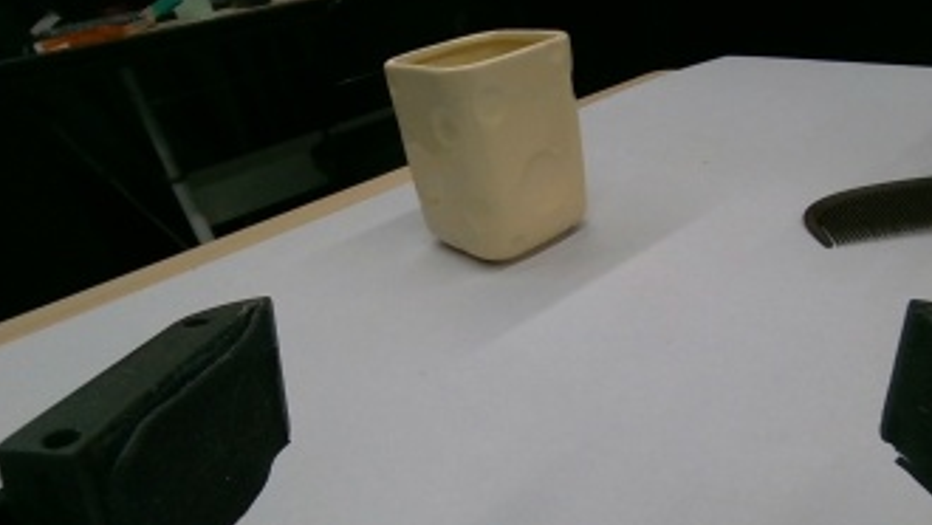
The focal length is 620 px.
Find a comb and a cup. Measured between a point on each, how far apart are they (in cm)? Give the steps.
Comb: at (913, 204), depth: about 33.5 cm
Cup: at (481, 94), depth: about 29.6 cm
Gap across the image: about 23.8 cm
Depth gap = 33.5 - 29.6 = 3.9 cm
Total distance = sqrt(gap across the image^2 + depth gap^2) = sqrt(23.8^2 + 3.9^2) = 24.1 cm
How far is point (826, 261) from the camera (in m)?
0.311
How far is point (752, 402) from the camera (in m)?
0.235
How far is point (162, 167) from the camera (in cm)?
147.4
